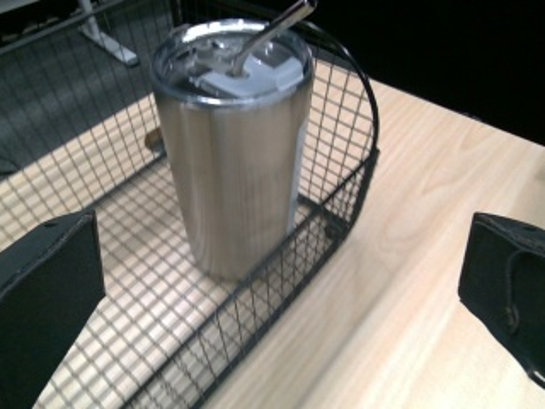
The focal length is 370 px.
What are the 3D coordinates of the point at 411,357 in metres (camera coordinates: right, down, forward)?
(0.099, 0.109, 0.271)

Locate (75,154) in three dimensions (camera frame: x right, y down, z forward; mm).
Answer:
(-222, -57, 401)

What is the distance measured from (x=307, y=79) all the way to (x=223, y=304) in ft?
0.40

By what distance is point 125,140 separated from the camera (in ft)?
1.34

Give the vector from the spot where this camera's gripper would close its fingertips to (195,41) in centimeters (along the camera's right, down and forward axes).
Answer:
(-4.6, -10.1, 9.6)

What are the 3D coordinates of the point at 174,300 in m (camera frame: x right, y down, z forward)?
(-0.079, 0.077, 0.291)

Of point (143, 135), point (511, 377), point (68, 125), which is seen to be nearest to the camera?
point (511, 377)

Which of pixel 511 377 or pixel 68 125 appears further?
pixel 68 125

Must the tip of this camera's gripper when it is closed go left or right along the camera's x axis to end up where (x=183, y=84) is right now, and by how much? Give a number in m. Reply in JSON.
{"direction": "left", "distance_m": 0.047}

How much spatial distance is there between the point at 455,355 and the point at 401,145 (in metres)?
0.23

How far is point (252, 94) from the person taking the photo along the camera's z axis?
0.18m

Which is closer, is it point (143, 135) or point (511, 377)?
point (511, 377)

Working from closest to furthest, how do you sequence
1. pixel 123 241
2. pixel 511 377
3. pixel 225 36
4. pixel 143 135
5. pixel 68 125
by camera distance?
pixel 225 36, pixel 511 377, pixel 123 241, pixel 143 135, pixel 68 125

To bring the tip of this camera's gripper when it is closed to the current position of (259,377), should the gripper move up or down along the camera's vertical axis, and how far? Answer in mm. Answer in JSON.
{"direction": "down", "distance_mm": 114}

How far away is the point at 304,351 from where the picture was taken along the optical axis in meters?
0.27

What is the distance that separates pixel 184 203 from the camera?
241mm

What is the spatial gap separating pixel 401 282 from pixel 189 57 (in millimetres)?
235

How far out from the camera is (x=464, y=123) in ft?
1.46

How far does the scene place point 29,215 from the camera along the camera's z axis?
13.53 inches

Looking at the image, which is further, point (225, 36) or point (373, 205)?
point (373, 205)

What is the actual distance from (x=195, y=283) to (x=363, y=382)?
14.6 cm

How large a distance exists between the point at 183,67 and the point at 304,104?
2.68 inches

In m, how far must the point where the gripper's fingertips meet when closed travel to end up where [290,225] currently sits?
0.17

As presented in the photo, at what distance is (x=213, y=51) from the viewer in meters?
0.20

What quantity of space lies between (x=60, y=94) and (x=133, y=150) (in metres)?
1.34

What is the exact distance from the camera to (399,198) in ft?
1.21

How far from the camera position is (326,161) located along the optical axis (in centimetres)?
40.0
